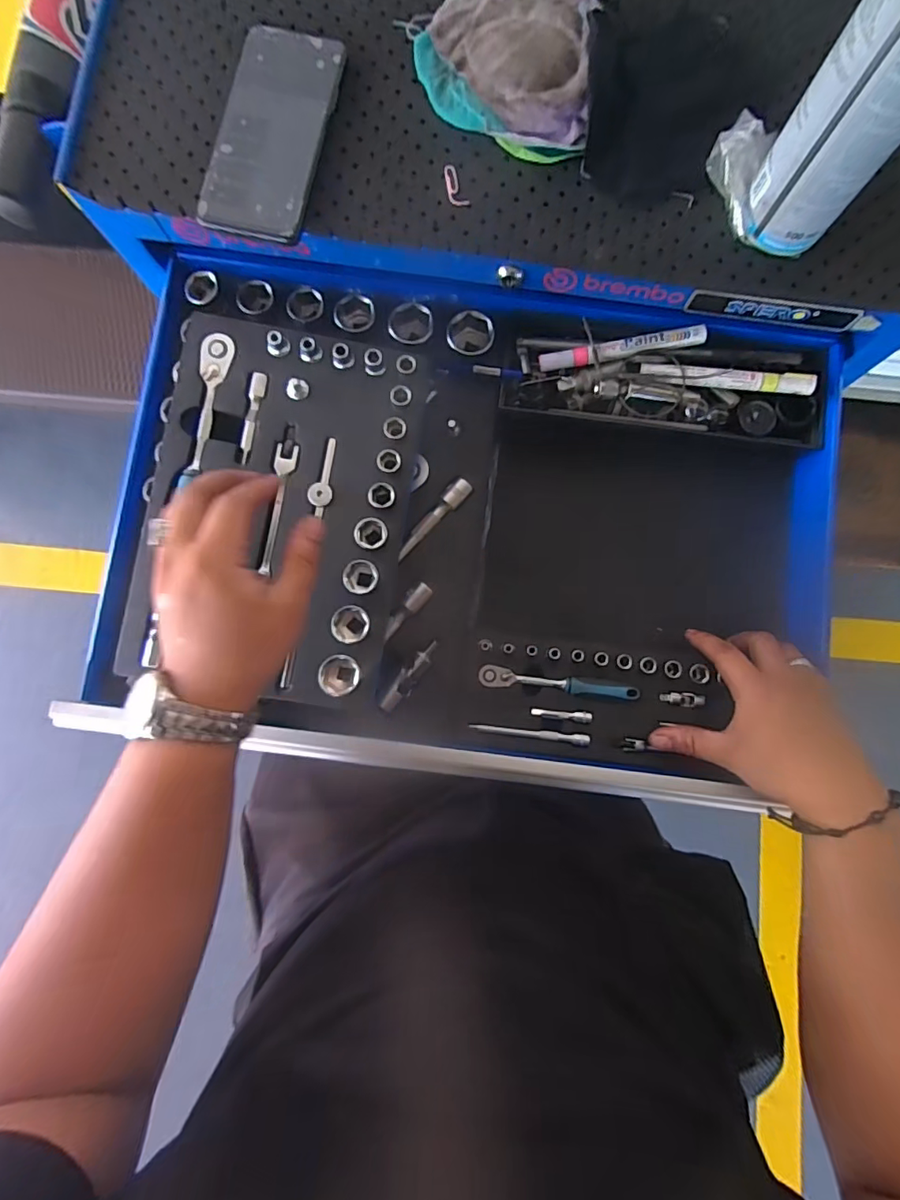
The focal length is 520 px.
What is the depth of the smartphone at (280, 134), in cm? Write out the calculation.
Edges: (298, 31), (240, 236)
Actual size across the line of sight ≈ 15.7 cm
Size in the image = √((298 - 240)² + (236 - 31)²) = 213 px
Depth = focal length × actual size / size in the image = 520 × 15.7 / 213 = 38.3 cm
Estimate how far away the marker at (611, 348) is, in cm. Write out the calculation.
Edges: (537, 364), (707, 334)
Actual size across the line of sight ≈ 15.0 cm
Size in the image = √((707 - 537)² + (364 - 334)²) = 173 px
Depth = focal length × actual size / size in the image = 520 × 15.0 / 173 = 45.1 cm
